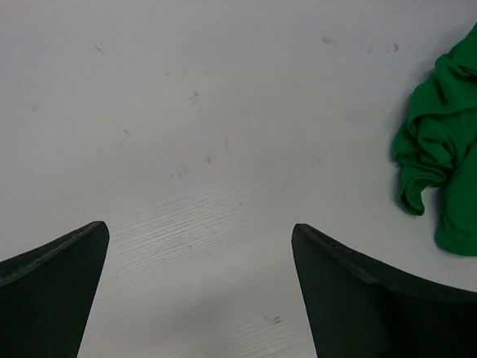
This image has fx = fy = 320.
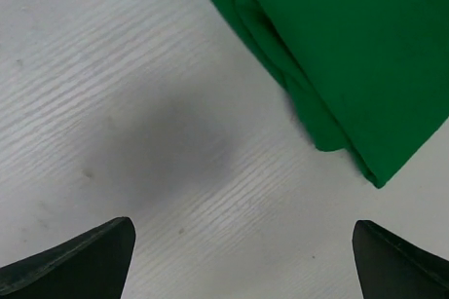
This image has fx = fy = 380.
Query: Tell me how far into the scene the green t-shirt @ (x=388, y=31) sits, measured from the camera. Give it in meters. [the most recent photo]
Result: 0.216 m.
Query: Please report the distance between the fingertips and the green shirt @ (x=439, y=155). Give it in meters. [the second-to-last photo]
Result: 0.327 m.
